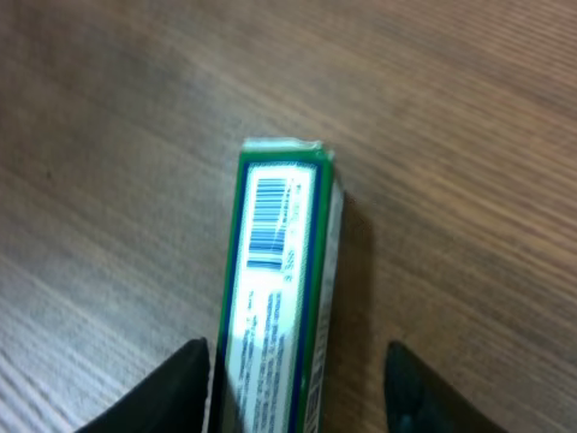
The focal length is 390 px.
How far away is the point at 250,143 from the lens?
0.140 meters

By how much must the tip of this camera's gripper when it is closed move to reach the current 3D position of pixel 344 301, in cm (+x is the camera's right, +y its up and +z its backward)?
(1.6, 0.8, -2.9)

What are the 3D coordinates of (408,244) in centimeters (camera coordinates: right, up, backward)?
(3.8, -0.9, -12.3)

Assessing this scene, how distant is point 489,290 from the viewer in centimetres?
11.7

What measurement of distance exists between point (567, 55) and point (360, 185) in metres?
0.080

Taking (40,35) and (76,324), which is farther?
(40,35)

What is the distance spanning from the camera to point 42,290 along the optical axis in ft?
0.473

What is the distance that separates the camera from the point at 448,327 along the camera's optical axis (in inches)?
4.60

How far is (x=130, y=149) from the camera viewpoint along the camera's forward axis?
0.148 meters

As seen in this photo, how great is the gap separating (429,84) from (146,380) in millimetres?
122

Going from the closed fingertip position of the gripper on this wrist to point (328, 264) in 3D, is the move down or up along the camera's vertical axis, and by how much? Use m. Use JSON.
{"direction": "up", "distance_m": 0.022}

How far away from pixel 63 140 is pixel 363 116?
0.117m

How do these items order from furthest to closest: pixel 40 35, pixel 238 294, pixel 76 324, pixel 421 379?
pixel 40 35 → pixel 76 324 → pixel 238 294 → pixel 421 379

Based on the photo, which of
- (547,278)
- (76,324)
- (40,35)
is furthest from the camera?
(40,35)

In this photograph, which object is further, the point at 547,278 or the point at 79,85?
the point at 79,85

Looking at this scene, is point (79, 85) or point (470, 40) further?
point (79, 85)

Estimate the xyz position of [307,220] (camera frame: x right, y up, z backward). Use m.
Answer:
(0.005, -0.001, -0.093)

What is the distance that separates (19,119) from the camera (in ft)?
0.527

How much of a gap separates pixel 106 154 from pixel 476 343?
0.144 metres

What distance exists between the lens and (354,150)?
13.2cm

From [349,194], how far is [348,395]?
6.3cm

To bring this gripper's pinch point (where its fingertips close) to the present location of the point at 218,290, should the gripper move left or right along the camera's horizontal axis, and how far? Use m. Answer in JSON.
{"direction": "left", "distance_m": 0.025}

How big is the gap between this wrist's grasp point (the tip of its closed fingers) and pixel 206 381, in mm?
22

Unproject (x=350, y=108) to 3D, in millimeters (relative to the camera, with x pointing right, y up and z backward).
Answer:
(22, 37, -135)

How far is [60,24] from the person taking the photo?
166mm

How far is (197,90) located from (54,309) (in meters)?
0.096

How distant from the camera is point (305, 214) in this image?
0.308ft
